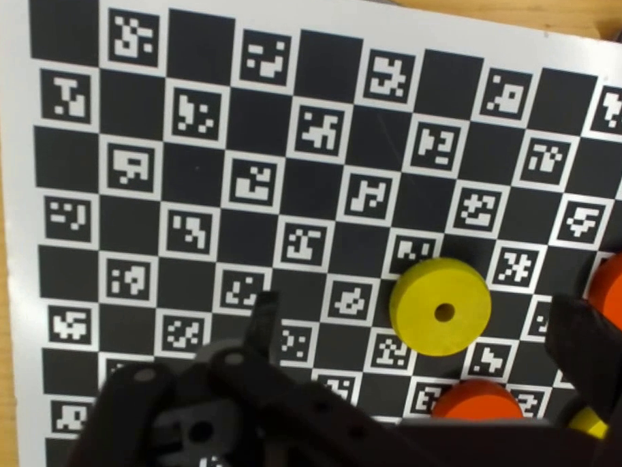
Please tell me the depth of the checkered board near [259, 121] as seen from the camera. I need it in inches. ~6.5in
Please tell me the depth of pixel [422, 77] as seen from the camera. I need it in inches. ~6.4in
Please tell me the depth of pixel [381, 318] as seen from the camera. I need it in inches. ~7.4in
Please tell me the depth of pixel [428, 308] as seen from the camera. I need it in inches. ~7.0in
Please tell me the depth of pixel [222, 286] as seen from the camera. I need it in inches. ~7.1in
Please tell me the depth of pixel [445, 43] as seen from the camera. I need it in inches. ~6.3in
